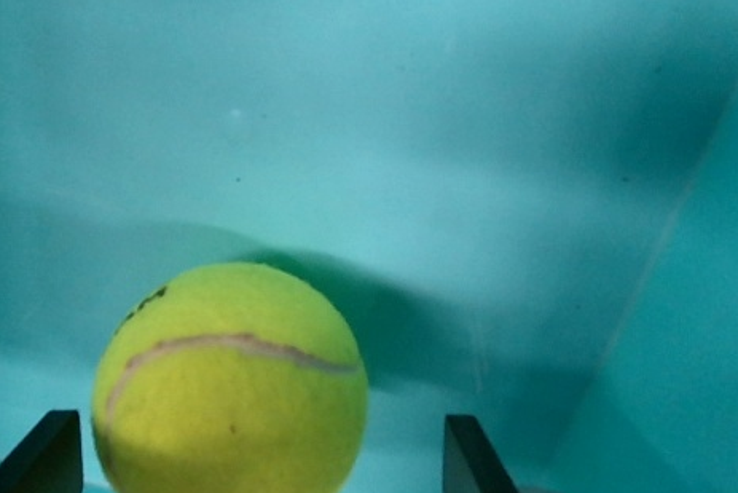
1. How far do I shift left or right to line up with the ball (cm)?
0.6 left
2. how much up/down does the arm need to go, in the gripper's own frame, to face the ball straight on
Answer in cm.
1.7 up
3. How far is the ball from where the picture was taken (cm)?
13.0
